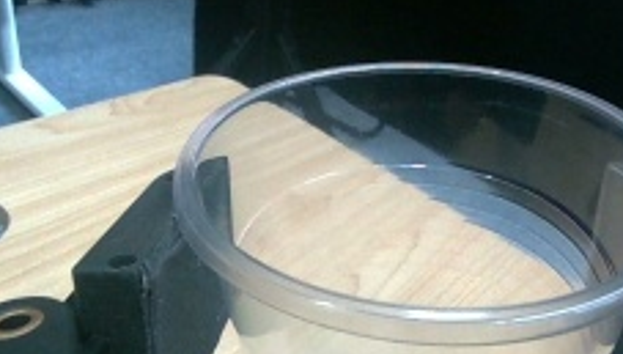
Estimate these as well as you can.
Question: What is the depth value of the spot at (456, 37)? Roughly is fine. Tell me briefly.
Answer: Roughly 119 cm.

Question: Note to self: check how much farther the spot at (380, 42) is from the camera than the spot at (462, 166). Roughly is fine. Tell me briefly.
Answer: By about 121 cm.

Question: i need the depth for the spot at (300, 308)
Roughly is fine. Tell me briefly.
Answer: Roughly 6 cm from the viewpoint.

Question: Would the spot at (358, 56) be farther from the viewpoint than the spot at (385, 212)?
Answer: Yes.

